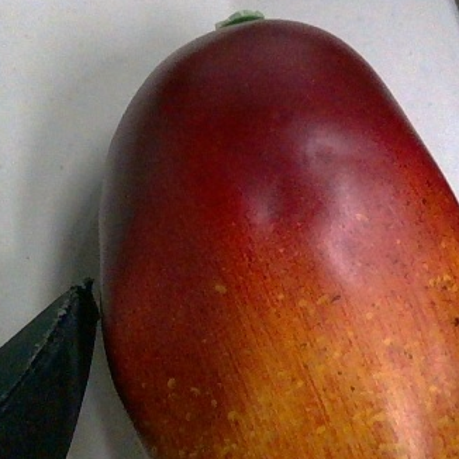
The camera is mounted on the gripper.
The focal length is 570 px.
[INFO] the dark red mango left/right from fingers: 0.2 inches to the left
